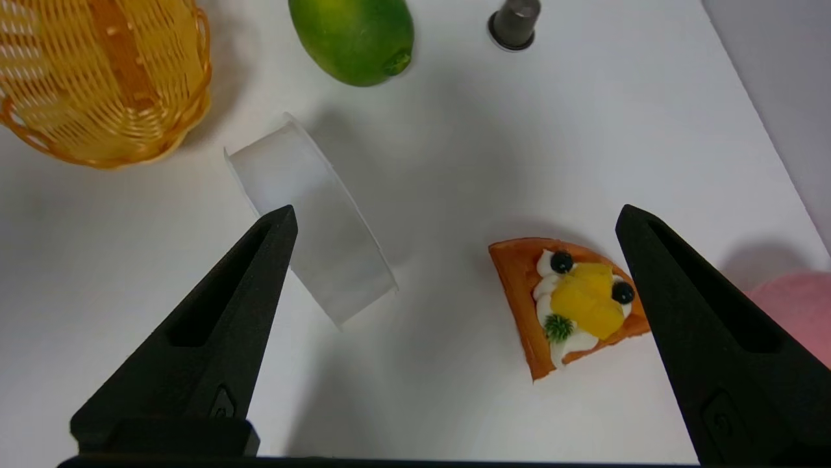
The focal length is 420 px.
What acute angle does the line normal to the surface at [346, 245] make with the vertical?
About 26°
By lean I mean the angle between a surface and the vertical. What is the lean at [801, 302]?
About 63°
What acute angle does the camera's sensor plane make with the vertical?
About 78°
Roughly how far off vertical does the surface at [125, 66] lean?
About 82°
